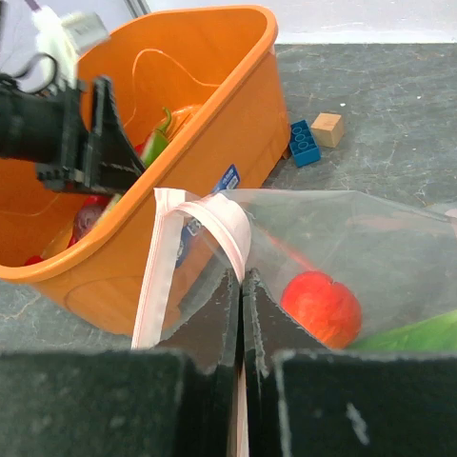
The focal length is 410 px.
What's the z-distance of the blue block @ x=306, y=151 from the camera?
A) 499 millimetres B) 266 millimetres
A
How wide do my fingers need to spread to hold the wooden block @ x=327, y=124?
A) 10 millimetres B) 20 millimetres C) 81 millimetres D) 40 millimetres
D
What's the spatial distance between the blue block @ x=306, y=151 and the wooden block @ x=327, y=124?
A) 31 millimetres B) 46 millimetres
B
